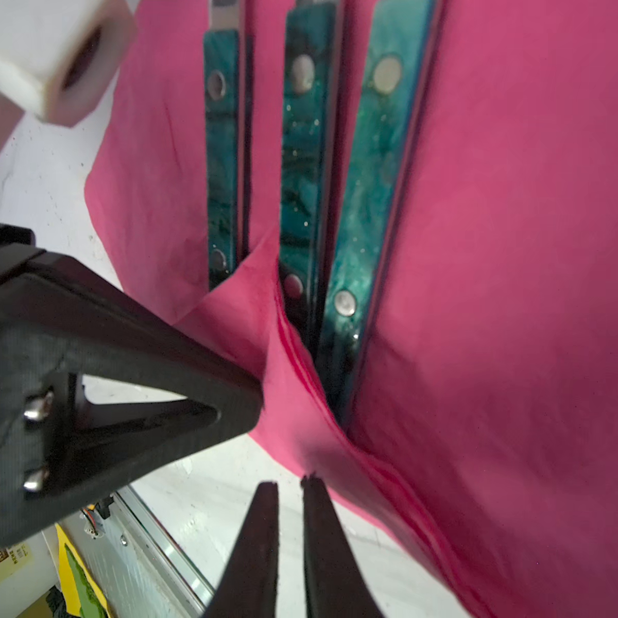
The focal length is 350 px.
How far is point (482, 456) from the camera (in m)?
0.08
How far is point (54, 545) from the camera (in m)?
0.57
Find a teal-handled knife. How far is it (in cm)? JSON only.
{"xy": [404, 22], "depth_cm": 6.4}
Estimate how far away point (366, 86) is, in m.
0.07
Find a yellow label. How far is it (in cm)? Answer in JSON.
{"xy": [12, 561], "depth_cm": 54.3}
